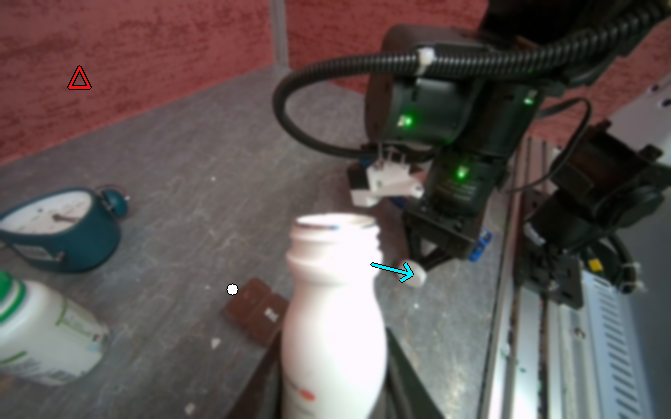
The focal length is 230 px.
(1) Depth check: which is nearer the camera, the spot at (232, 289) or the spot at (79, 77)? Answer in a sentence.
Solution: When the spot at (232, 289) and the spot at (79, 77) are compared by distance to the camera, the closer is the spot at (232, 289).
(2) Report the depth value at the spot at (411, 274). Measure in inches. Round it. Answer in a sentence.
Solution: Relative to the camera, the spot at (411, 274) sits at a depth of 11 inches.
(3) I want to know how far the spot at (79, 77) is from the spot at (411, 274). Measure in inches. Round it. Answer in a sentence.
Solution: Measured point to point, the spot at (79, 77) and the spot at (411, 274) are 25 inches apart.
